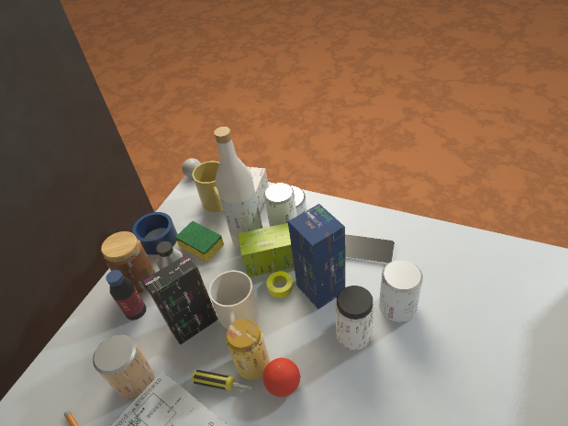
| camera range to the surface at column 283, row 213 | 39.8 in |
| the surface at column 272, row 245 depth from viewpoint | 38.0 in |
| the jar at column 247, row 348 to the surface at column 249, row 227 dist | 12.6 in |
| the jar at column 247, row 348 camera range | 29.9 in |
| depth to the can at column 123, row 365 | 30.4 in |
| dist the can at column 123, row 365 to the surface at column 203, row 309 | 7.1 in |
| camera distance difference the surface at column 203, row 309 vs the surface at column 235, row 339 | 4.8 in |
